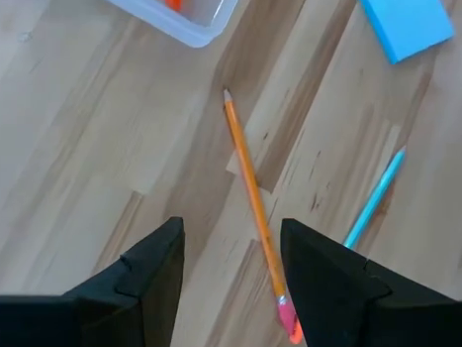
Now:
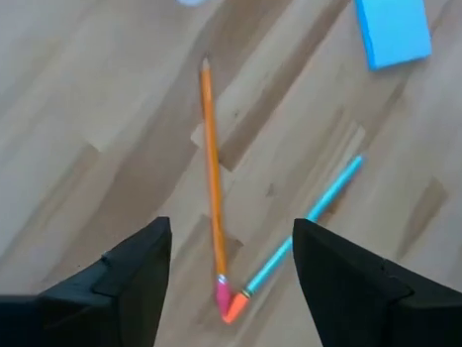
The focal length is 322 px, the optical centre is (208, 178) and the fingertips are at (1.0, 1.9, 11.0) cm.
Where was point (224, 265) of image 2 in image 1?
[282, 285]
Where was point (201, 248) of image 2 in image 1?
[256, 271]
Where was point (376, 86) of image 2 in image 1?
[401, 78]
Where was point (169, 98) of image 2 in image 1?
[199, 135]
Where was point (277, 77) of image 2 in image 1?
[298, 93]
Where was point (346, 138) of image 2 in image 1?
[382, 137]
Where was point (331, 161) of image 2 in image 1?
[371, 162]
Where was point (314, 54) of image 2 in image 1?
[331, 61]
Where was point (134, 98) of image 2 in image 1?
[167, 141]
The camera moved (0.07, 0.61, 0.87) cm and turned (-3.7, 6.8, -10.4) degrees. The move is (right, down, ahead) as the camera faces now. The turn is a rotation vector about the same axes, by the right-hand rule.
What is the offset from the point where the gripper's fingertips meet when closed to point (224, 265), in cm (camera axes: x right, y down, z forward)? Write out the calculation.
Match in image 1: (282, 285)
Lens distortion: small
Corrected for the turn = (282, 285) rotated by (3.7, -6.8, 10.4) degrees = (224, 269)
Disparity in y = 269 - 265 = 4 px, too small to triangulate
Depth by eye ≈ 26.0 cm
Right of the camera = (x - centre x) * depth / focal length = (224 - 208) * 26.0 / 322 = 1.3 cm
Down from the camera = (y - centre y) * depth / focal length = (265 - 178) * 26.0 / 322 = 7.0 cm
From the fingertips = (right, down, depth) - fingertips = (1.3, 7.0, 26.0) - (1.0, 1.9, 11.0) = (0.3, 5.1, 15.0) cm
Between the fingers? no
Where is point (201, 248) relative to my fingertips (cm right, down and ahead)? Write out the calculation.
Match in image 1: (256, 271)
Lens distortion: small
Corrected for the turn = (256, 271) rotated by (3.7, -6.8, 10.4) degrees = (202, 252)
Disparity in y = 252 - 248 = 4 px, too small to triangulate
Depth by eye ≈ 26.0 cm
Right of the camera = (x - centre x) * depth / focal length = (201 - 208) * 26.0 / 322 = -0.6 cm
Down from the camera = (y - centre y) * depth / focal length = (248 - 178) * 26.0 / 322 = 5.7 cm
From the fingertips = (right, down, depth) - fingertips = (-0.6, 5.7, 26.0) - (1.0, 1.9, 11.0) = (-1.6, 3.8, 15.0) cm
Between the fingers? no
